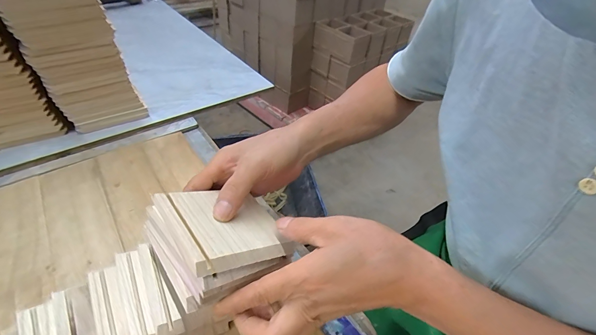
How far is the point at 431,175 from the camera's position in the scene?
4.735 feet

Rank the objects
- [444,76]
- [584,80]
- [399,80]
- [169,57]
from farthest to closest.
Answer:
[169,57]
[399,80]
[444,76]
[584,80]

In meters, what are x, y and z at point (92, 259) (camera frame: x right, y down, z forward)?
(-0.215, 0.096, 0.318)

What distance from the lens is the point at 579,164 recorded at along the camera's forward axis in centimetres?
16.4

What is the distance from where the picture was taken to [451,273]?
0.682 feet

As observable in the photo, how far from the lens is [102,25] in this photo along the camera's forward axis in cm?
38.7

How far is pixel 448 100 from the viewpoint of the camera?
297 mm

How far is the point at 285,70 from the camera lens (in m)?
1.467

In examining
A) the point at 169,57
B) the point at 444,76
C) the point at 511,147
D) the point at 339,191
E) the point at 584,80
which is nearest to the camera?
the point at 584,80

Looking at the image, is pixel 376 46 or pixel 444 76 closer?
pixel 444 76

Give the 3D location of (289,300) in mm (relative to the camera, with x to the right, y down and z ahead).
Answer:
(-6, 95, 217)

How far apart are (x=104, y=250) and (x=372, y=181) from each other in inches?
46.62

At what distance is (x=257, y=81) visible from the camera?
601mm

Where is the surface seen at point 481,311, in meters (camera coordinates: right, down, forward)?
(0.121, 0.095, 0.199)

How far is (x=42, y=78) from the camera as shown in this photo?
38.5 centimetres

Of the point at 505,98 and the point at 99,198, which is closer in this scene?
the point at 505,98

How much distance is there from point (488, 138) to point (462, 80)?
0.218ft

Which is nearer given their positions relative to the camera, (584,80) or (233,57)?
(584,80)

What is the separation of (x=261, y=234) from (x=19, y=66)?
14.69 inches

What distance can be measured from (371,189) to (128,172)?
111.4 cm

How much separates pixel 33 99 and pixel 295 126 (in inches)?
14.22

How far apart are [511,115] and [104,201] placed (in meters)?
0.429

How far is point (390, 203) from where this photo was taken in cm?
137.7
